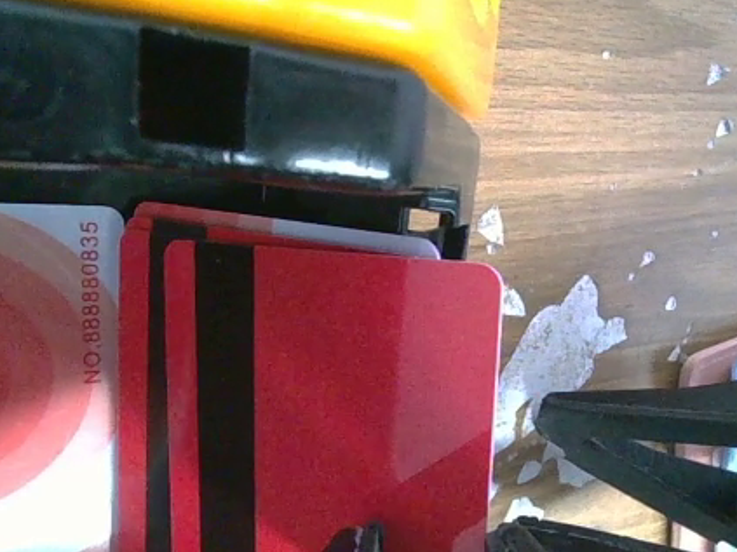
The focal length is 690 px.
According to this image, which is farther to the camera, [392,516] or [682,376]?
[682,376]

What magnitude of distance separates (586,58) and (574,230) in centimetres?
4.0

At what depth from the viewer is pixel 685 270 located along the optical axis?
188 millimetres

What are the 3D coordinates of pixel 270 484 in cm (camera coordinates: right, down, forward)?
(-1.4, 3.0, 9.8)

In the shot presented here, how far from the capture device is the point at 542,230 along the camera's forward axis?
162mm

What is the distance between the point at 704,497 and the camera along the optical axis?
0.546 ft

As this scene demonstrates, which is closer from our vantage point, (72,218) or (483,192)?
(72,218)

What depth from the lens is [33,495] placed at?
0.111 m

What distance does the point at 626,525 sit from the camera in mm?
197

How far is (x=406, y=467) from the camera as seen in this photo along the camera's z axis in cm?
8.7

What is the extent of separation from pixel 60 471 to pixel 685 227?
6.40 inches

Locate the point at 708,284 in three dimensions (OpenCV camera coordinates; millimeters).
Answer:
(101, 2, 194)

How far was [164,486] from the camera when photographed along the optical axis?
11.0cm

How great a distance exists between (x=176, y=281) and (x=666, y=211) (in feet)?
0.441

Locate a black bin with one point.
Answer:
(133, 89)

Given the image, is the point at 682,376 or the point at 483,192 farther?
the point at 682,376

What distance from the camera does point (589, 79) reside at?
0.161m

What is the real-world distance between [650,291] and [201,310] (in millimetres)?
131
